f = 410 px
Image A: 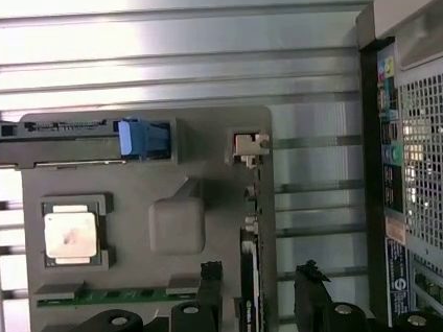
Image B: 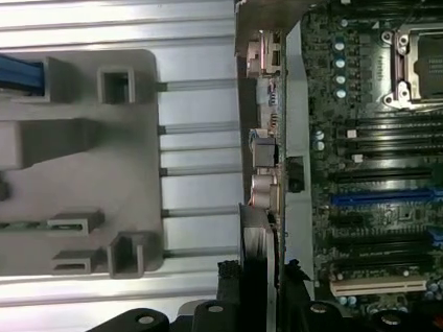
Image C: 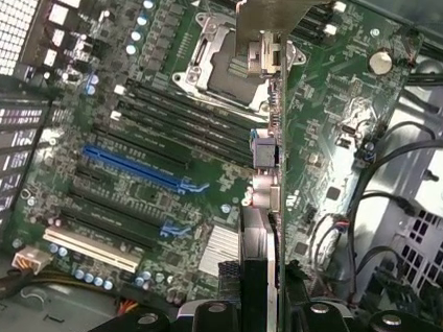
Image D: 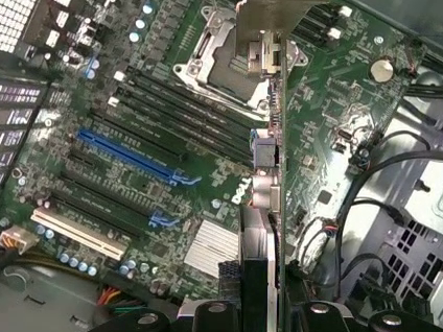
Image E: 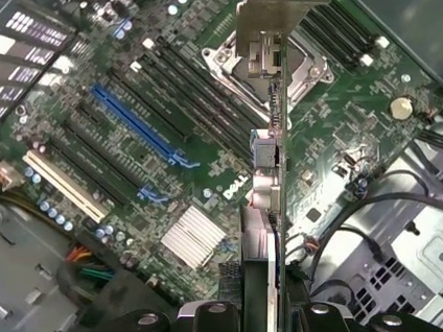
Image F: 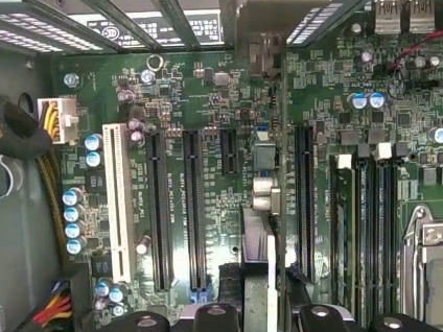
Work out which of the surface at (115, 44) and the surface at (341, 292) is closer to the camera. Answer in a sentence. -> I'd say the surface at (115, 44).
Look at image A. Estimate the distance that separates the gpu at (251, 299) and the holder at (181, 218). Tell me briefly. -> Somewhere around 0.104 meters.
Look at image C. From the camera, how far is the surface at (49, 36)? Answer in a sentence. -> Its depth is about 0.343 meters.
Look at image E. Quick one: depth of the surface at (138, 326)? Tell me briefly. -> 0.099 meters.
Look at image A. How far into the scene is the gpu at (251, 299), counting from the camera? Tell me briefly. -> About 0.290 meters.
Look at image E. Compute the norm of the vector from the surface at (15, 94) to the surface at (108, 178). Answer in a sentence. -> It's about 0.105 meters.
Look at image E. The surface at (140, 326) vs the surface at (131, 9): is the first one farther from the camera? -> nope
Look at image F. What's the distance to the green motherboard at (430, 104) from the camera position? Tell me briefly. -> About 0.222 meters.
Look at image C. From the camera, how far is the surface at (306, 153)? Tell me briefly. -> About 0.367 meters from the camera.
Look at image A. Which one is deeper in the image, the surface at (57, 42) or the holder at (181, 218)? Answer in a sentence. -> The surface at (57, 42) is further away.
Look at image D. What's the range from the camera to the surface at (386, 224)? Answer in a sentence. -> The camera is 0.386 meters from the surface at (386, 224).
